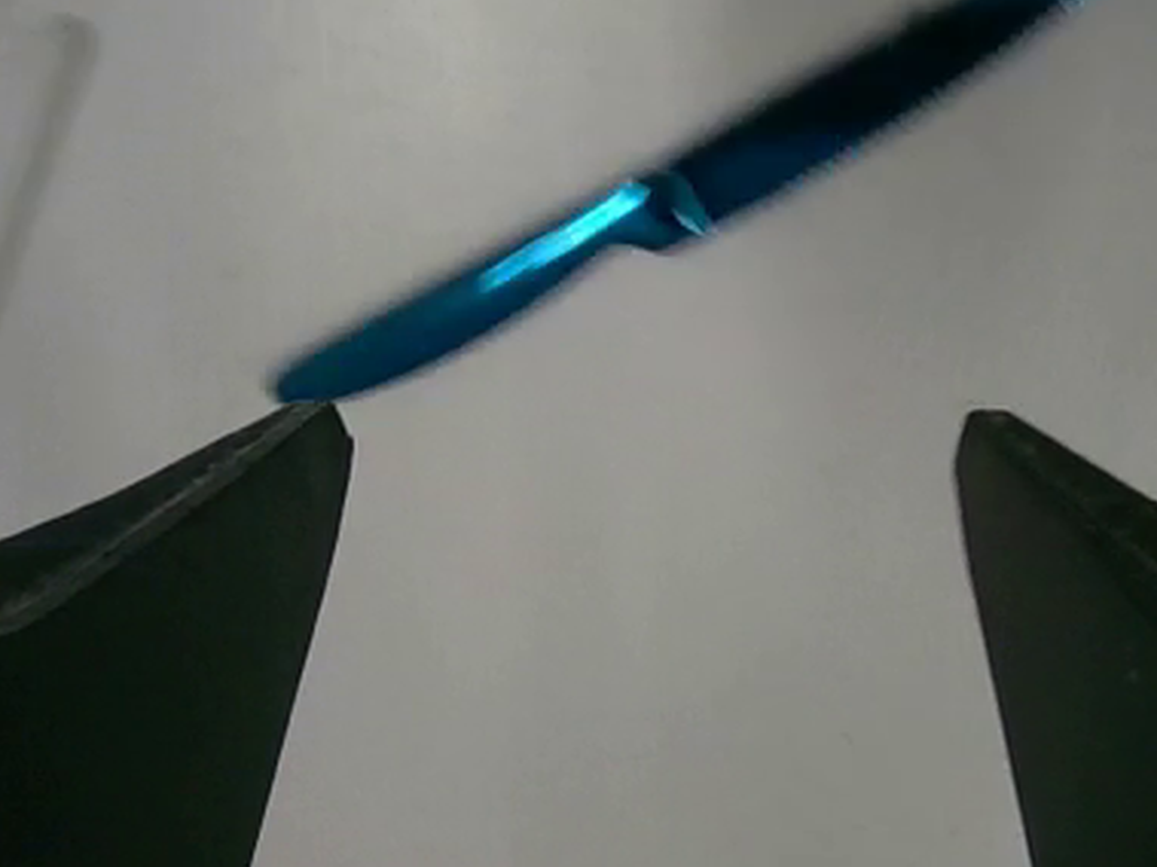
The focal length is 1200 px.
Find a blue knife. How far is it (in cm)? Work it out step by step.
Location: (667, 206)
Edges: (703, 142), (740, 209)
Apparent span = √((740 - 703)² + (209 - 142)²) = 77 px
Physical span ≈ 1.7 cm
Depth = focal length × physical span / apparent span = 1200 × 1.7 / 77 = 26.5 cm
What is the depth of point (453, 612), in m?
0.318
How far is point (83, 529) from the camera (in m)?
0.101
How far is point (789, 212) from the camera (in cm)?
26.1
